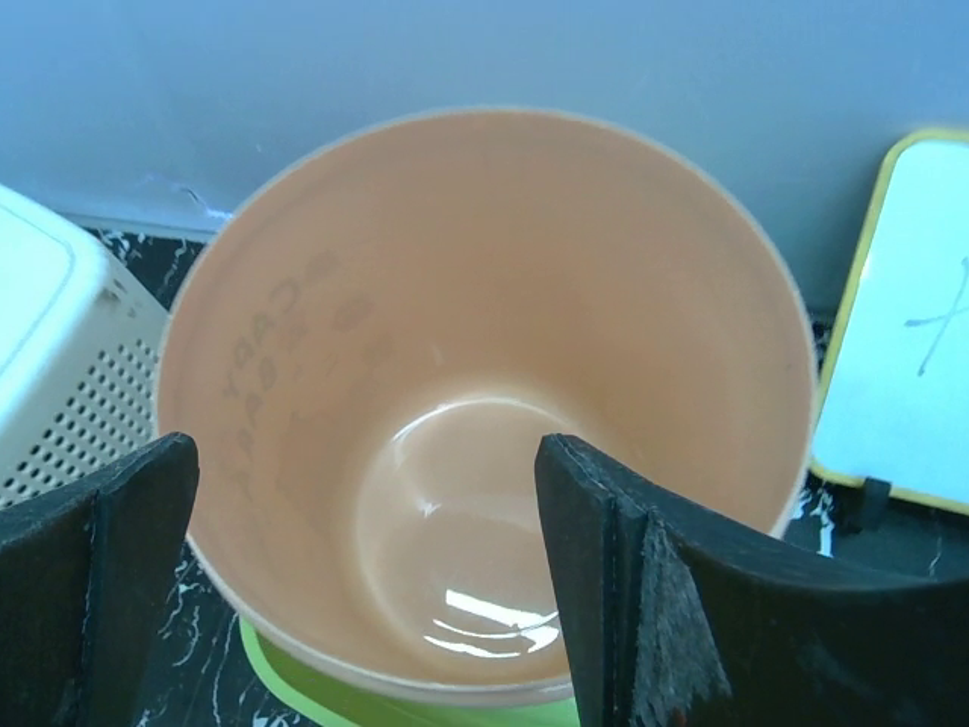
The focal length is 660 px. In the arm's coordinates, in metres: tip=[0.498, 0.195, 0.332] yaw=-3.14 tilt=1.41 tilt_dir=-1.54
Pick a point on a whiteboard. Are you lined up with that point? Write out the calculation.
Whiteboard: at (931, 371)
Spot straight below the gripper: (467, 640)
Gap right in the picture ≈ 0.288 m
Gap up in the picture ≈ 0.129 m
Picture right, in the arm's axes = (cos(yaw), sin(yaw)) = (cos(-3.14), sin(-3.14)) = (-1.000, -0.002)
Picture up, in the arm's axes = (-sin(yaw), cos(yaw)) = (0.002, -1.000)
Move = gap right × picture right + gap up × picture up = 0.288 × (-1.000, -0.002) + 0.129 × (0.002, -1.000) = (-0.288, -0.130) m
Goal = tip + move = (0.498, 0.195) + (-0.288, -0.130) = (0.210, 0.065) m
Length of the move = √((-0.288)² + (-0.130)²) = 0.316 m
Lined up (within 0.02 m)? 0.316 ≥ 0.02, so no
